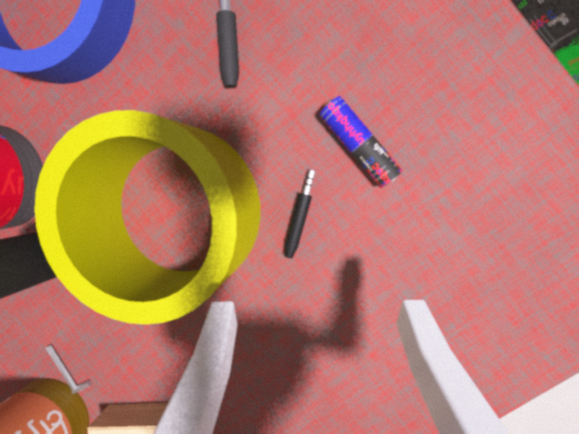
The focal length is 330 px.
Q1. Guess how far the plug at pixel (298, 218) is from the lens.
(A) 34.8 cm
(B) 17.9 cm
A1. (B) 17.9 cm

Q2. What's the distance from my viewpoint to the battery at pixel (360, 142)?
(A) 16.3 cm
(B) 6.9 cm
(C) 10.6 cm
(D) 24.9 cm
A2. (A) 16.3 cm

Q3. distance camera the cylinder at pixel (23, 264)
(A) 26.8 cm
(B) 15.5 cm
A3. (B) 15.5 cm

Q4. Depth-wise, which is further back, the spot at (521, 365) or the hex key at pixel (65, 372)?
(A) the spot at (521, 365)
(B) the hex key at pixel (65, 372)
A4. (B) the hex key at pixel (65, 372)

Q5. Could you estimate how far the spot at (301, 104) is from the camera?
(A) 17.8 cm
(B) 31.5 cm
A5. (A) 17.8 cm

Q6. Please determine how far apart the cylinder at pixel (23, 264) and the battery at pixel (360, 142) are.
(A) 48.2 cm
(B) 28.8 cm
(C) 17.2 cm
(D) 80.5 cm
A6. (C) 17.2 cm

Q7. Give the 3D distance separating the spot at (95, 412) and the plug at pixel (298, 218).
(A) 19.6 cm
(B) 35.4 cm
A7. (A) 19.6 cm

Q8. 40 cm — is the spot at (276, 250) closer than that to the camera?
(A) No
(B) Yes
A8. (B) Yes

